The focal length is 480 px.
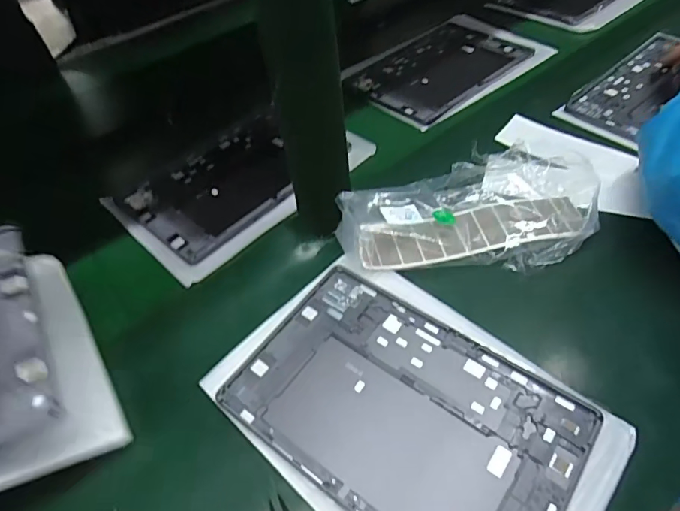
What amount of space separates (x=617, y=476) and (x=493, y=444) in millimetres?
83

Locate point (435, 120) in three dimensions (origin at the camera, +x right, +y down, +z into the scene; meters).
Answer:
(0.127, -0.178, 0.632)

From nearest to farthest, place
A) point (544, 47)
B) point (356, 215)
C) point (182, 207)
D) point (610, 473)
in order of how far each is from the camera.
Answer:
point (610, 473) → point (356, 215) → point (182, 207) → point (544, 47)

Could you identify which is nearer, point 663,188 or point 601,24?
point 663,188

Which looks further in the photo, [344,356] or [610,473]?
[344,356]

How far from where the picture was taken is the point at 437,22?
82.9cm

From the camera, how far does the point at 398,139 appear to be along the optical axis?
2.002 ft

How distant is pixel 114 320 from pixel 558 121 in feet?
1.83

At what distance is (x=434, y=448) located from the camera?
358 millimetres

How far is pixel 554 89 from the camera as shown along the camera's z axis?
64.9 cm

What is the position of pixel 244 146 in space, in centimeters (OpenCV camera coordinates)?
(-12.6, -14.4, 63.1)

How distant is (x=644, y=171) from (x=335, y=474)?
0.39 m

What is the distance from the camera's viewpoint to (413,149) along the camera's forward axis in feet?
1.94

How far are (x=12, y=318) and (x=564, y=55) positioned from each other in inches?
29.85

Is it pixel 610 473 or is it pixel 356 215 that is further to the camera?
pixel 356 215

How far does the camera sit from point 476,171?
530mm

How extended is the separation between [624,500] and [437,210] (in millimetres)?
287

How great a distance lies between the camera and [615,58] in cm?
69.5

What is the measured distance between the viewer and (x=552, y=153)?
1.709 feet

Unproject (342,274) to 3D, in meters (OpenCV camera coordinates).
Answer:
(0.003, 0.019, 0.463)

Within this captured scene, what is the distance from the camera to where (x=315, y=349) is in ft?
1.36

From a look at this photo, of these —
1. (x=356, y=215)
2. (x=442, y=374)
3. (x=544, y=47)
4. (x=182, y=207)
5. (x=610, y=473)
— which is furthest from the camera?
(x=544, y=47)

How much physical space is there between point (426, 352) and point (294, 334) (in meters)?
0.12
